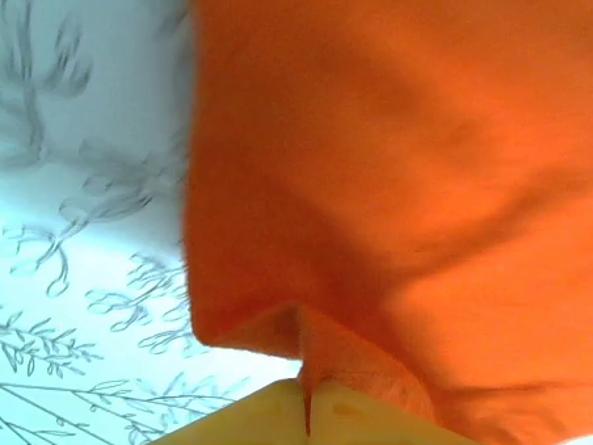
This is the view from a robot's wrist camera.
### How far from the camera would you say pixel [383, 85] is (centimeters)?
9.5cm

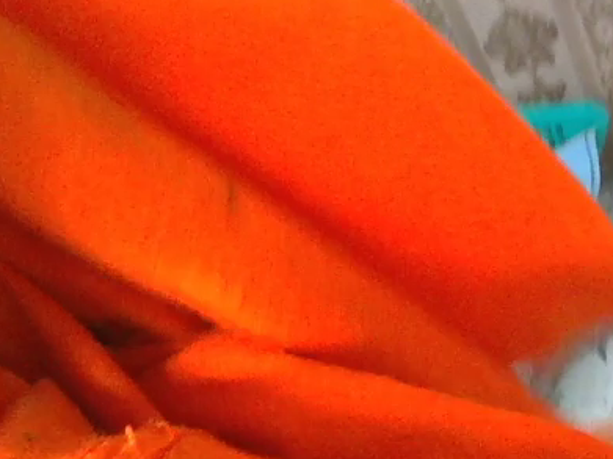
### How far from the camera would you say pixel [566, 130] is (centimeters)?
53.2cm

